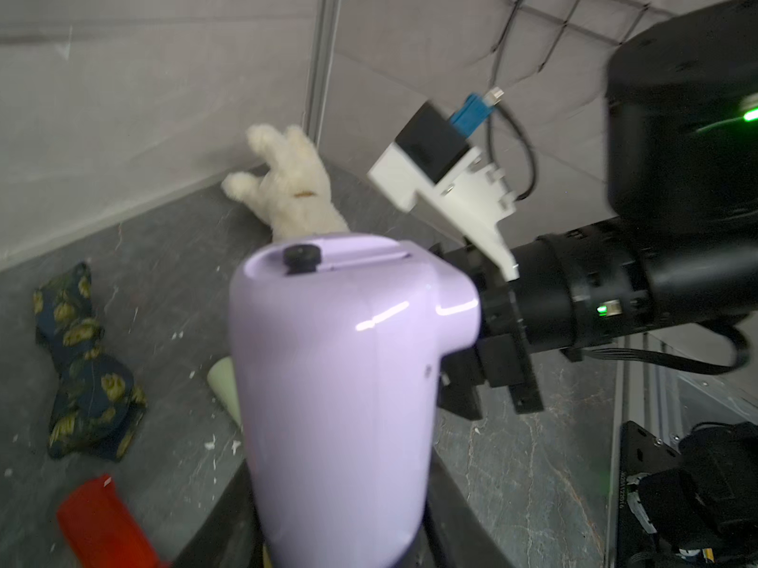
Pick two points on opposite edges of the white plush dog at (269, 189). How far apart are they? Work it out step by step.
Actual span ~ 14.4 cm
Opposite edges: (240, 201), (324, 169)
Span in pixels = sqrt((324 - 240)**2 + (201 - 169)**2) = 90 px
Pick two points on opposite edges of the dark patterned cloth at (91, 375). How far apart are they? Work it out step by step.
Actual span ~ 20.7 cm
Opposite edges: (79, 264), (100, 456)
Span in pixels = sqrt((100 - 79)**2 + (456 - 264)**2) = 193 px
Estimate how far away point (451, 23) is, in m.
0.54
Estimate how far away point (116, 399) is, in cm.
30.4
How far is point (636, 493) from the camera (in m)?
0.36
